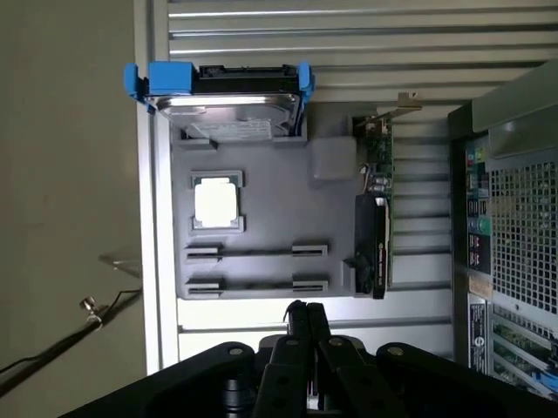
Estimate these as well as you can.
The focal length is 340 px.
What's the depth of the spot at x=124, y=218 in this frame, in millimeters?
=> 1232 mm
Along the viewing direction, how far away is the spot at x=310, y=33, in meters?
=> 0.368 m
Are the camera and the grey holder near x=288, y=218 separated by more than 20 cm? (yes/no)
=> yes
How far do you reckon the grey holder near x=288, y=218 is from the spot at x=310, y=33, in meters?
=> 0.201 m
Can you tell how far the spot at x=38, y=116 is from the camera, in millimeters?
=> 1240 mm
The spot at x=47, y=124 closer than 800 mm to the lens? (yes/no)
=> no
